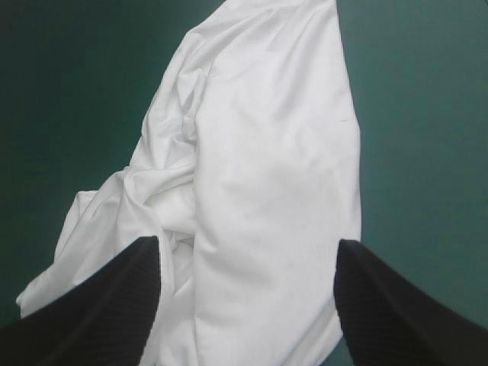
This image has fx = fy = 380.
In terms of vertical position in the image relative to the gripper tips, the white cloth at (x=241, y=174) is further up.
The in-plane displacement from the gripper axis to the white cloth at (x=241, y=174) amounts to 0.1 in left and 2.0 in down.
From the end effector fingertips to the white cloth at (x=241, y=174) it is 8.1 in.
